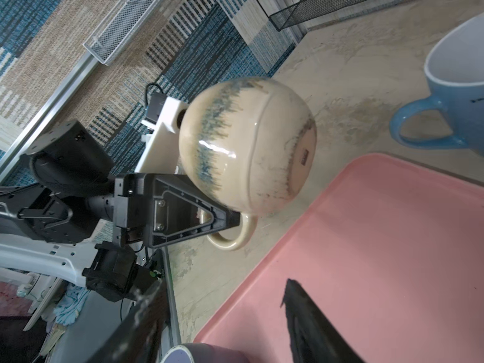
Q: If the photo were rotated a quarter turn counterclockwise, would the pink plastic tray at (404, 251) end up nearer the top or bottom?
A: top
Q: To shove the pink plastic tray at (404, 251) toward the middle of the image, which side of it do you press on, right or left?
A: right
